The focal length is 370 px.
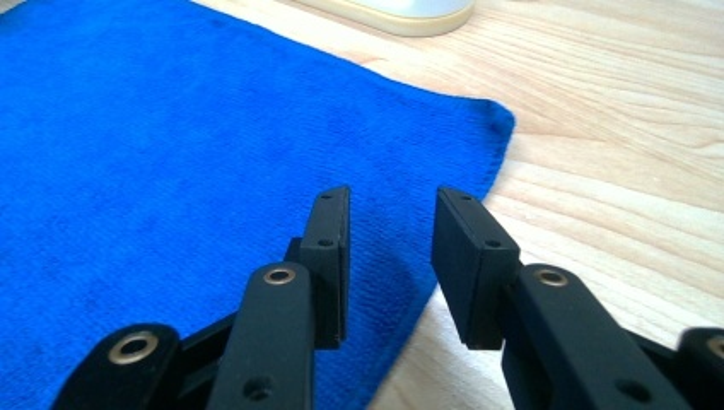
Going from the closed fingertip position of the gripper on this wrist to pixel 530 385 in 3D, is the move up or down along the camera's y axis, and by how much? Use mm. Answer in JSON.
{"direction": "down", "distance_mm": 24}

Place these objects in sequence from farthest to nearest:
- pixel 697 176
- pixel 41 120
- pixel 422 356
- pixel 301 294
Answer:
1. pixel 41 120
2. pixel 697 176
3. pixel 422 356
4. pixel 301 294

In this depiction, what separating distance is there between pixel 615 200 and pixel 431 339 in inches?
3.56

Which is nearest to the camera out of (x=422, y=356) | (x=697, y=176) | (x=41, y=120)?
(x=422, y=356)

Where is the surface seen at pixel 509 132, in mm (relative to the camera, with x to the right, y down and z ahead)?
(62, -30, 155)

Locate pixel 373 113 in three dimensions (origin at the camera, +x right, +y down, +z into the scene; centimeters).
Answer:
(0.5, -4.1, 16.8)

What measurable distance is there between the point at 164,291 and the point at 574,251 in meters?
0.143

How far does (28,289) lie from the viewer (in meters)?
0.127

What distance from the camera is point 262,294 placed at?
6.4 cm

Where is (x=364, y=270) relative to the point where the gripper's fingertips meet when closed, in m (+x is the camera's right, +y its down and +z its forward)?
(-0.008, 0.016, 0.016)

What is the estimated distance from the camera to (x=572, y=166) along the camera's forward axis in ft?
0.494

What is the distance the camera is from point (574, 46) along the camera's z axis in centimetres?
19.4

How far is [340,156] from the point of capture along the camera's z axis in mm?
156

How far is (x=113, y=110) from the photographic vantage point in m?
0.177

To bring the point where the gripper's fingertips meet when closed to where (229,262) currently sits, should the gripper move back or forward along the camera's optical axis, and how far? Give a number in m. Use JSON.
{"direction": "forward", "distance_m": 0.019}

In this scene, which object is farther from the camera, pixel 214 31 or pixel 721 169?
pixel 214 31

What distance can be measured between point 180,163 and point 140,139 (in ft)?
0.085

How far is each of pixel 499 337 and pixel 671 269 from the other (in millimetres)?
90

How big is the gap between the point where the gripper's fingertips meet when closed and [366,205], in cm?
3.1

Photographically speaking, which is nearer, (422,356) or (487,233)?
(487,233)

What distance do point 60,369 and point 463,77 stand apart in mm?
195

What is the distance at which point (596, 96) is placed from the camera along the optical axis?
172 mm

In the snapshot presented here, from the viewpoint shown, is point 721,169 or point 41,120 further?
point 41,120

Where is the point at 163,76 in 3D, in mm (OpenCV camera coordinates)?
(-102, -66, 190)

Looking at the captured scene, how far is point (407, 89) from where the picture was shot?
17.5 centimetres

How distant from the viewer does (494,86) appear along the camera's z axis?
0.586ft

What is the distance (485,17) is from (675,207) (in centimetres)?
13.8
